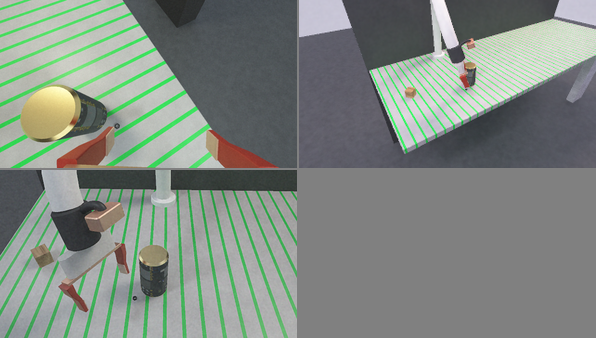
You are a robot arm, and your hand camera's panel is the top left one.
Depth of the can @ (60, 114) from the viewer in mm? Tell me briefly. From the lens, the can @ (60, 114) is about 139 mm away.
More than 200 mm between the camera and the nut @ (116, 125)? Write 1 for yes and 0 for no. 1
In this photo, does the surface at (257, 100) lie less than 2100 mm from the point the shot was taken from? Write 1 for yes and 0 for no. 1
